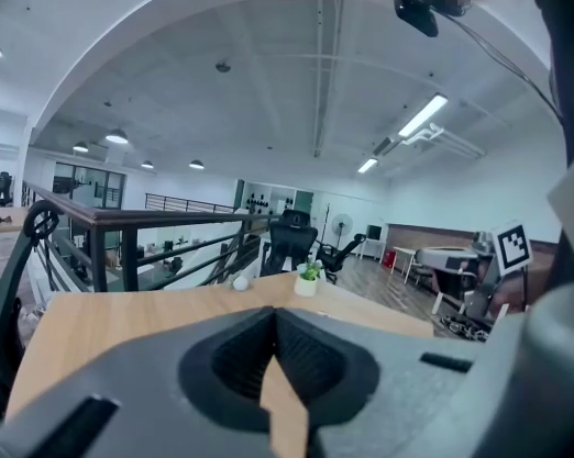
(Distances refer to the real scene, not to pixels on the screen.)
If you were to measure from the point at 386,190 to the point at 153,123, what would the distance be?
7.740 m

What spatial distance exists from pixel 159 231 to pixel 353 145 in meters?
9.227

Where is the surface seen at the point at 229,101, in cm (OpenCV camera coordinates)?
(-124.3, -284.0, 299.1)

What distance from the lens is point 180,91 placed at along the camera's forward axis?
8.114ft

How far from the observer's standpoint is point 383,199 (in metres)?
5.135

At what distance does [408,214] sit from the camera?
4162mm

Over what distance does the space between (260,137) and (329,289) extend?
5240mm

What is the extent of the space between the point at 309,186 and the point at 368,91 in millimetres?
3284

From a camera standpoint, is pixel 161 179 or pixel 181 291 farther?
pixel 161 179

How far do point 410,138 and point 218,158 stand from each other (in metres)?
5.360

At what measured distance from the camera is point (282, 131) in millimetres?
4255

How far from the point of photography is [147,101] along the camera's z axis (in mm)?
2539

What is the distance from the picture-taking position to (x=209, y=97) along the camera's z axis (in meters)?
2.785

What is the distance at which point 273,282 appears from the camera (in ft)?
2.660

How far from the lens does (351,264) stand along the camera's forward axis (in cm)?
433.2

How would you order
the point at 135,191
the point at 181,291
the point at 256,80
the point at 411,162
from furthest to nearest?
1. the point at 135,191
2. the point at 411,162
3. the point at 256,80
4. the point at 181,291

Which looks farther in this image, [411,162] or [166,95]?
[411,162]

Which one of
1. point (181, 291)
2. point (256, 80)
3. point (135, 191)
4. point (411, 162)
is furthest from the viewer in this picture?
point (135, 191)

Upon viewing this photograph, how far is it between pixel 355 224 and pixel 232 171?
442.4 cm

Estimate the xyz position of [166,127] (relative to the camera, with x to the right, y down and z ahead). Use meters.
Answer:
(-3.730, -3.186, 3.941)

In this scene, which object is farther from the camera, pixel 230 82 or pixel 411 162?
pixel 411 162

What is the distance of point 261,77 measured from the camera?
2257mm

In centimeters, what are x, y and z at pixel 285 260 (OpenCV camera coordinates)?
(-1.6, 34.3, 176.2)
